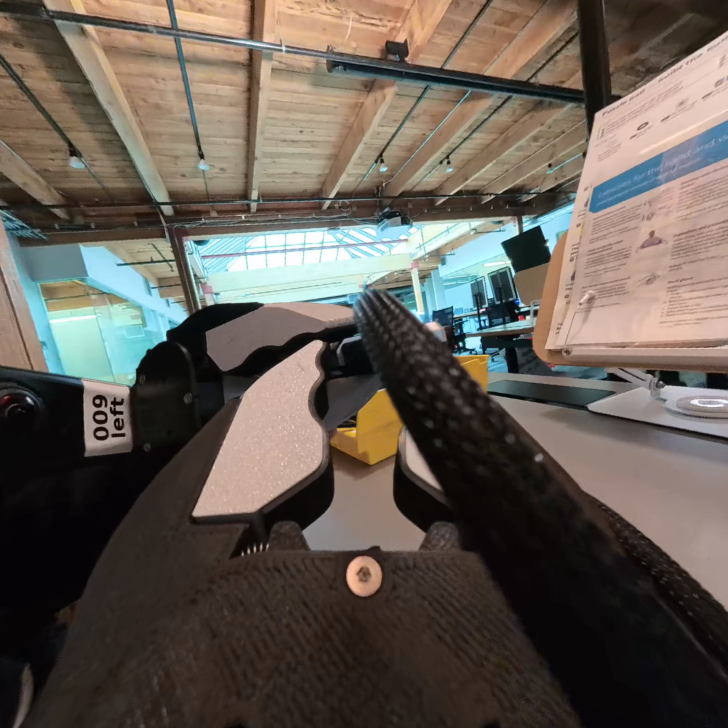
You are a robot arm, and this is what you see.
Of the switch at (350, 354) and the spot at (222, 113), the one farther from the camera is the spot at (222, 113).
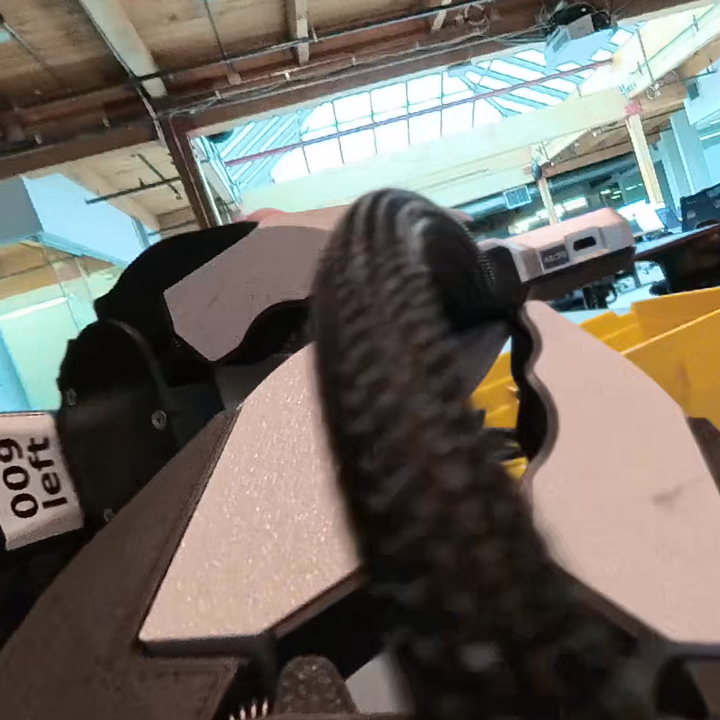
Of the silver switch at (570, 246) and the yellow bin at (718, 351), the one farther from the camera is the yellow bin.
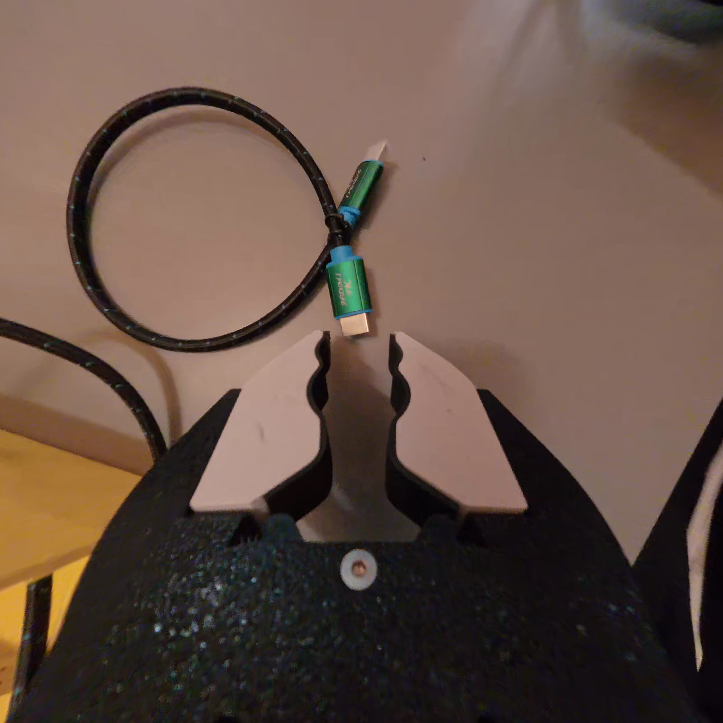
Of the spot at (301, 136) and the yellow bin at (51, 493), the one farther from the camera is the spot at (301, 136).
